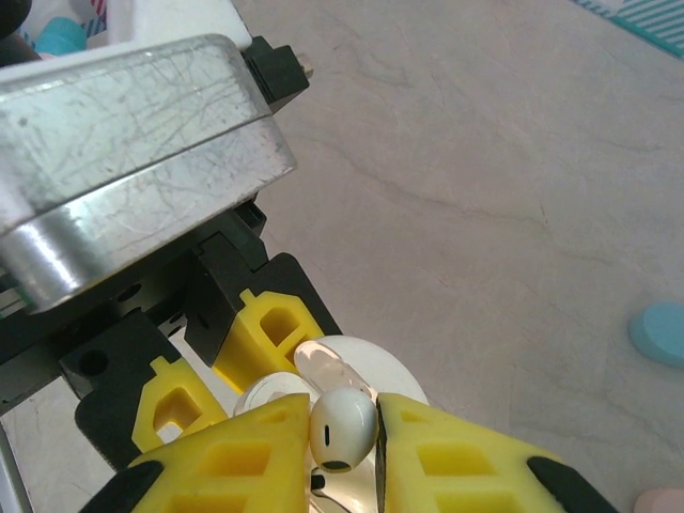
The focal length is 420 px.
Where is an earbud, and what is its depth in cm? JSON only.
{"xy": [343, 424], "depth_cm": 8.0}
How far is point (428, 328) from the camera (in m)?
0.326
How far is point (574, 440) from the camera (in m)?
0.284
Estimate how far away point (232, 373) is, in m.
0.138
